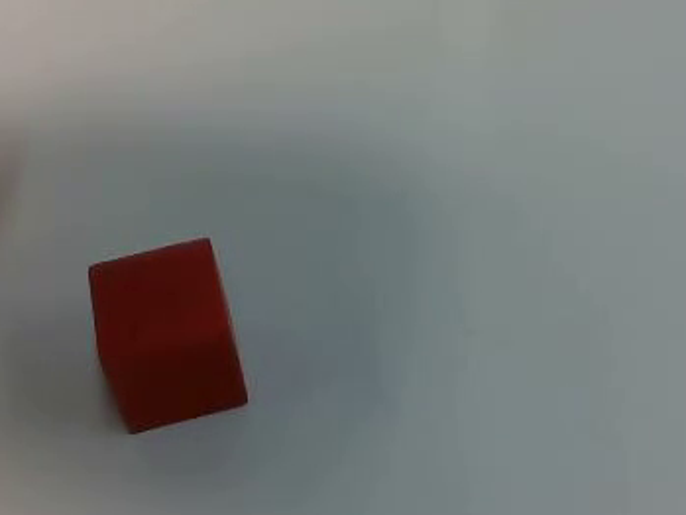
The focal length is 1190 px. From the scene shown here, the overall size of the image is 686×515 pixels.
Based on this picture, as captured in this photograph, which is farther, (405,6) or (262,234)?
(405,6)

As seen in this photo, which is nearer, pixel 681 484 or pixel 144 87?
pixel 681 484

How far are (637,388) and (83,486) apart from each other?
8.60 inches

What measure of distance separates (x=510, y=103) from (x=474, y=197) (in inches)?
2.69

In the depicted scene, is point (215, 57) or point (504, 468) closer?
point (504, 468)

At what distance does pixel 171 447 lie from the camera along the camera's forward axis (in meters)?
0.470

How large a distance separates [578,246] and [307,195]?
128mm

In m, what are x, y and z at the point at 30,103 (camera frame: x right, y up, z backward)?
(-0.159, 0.079, -0.626)

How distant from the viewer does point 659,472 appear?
441 millimetres

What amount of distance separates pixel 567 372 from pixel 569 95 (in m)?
0.174

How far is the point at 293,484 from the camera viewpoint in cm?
45.3

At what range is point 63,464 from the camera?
47.0 centimetres

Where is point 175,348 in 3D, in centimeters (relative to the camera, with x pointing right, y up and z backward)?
(-6.2, -3.4, -44.4)

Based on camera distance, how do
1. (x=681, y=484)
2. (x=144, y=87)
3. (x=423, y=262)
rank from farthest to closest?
(x=144, y=87) → (x=423, y=262) → (x=681, y=484)

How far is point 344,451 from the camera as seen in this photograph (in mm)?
461

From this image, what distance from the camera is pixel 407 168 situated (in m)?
0.567

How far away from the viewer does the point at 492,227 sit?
1.757ft

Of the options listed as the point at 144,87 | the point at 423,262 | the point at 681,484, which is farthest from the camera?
the point at 144,87

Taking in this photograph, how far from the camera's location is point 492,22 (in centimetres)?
63.8

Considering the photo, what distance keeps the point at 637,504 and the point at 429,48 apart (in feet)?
0.942

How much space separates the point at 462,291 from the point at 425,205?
5.6cm

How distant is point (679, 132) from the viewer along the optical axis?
1.860ft

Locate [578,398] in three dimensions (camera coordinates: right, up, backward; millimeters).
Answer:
(93, -56, -467)
